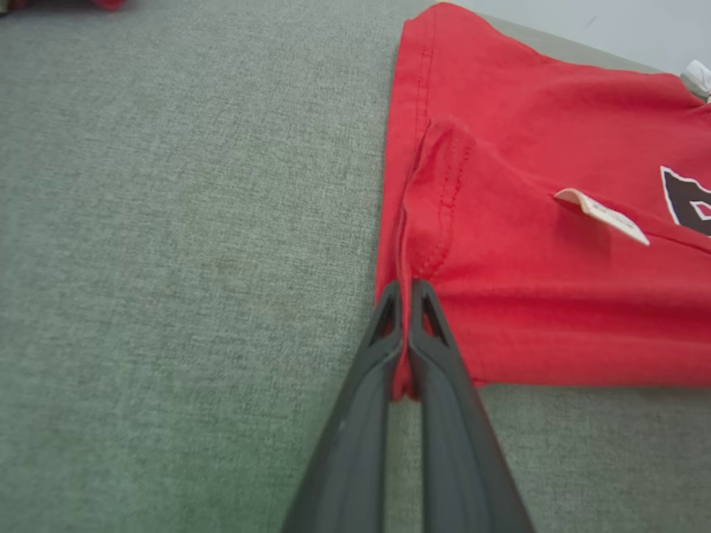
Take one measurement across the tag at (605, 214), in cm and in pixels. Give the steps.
Real size ≈ 3.6 cm
Endpoints: (560, 191), (645, 236)
Size in the image = √((645 - 560)² + (236 - 191)²) = 96 px
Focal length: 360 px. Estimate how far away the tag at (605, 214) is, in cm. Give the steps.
Distance from the camera = focal length × real size / size in the image = 360 × 3.6 / 96 = 13.5 cm
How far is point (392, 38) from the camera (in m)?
0.219
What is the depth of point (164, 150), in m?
0.132
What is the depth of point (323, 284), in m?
0.119
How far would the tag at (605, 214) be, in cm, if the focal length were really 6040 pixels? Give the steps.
Distance from the camera = focal length × real size / size in the image = 6040 × 3.6 / 96 = 226.5 cm
